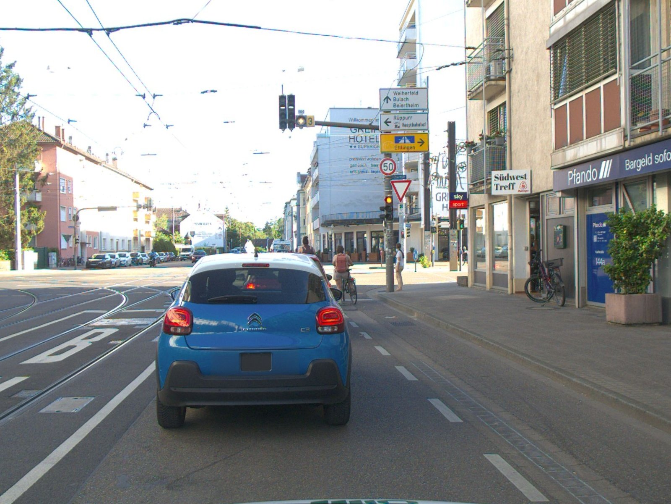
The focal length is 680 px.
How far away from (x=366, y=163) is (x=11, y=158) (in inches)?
1392

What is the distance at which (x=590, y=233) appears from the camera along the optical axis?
1469 centimetres

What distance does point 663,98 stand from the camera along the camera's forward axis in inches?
459

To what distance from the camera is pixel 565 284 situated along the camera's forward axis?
1507 centimetres

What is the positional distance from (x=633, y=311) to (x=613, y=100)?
12.1 feet

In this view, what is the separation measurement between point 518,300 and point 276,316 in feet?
39.9

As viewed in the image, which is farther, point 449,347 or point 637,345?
point 449,347

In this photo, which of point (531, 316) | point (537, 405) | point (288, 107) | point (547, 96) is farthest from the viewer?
point (288, 107)

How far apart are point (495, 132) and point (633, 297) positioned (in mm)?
10616

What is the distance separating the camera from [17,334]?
12.5 metres

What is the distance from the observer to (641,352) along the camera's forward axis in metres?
8.77

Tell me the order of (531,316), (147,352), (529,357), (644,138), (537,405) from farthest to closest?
(531,316), (644,138), (147,352), (529,357), (537,405)

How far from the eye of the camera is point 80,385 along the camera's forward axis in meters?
7.67

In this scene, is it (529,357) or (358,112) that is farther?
(358,112)

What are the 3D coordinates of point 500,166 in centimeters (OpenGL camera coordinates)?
(468, 231, -1921)

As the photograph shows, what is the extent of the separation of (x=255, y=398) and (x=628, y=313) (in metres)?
8.16

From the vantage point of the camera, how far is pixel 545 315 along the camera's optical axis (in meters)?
13.6

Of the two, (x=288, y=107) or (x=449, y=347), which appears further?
(x=288, y=107)

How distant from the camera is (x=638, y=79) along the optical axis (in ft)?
37.7

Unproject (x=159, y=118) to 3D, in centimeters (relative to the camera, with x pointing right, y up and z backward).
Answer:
(-538, 390, -2070)

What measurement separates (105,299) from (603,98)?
15.6 m

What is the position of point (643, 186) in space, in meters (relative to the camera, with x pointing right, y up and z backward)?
(5.73, 1.15, -12.65)

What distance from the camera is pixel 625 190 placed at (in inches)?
520
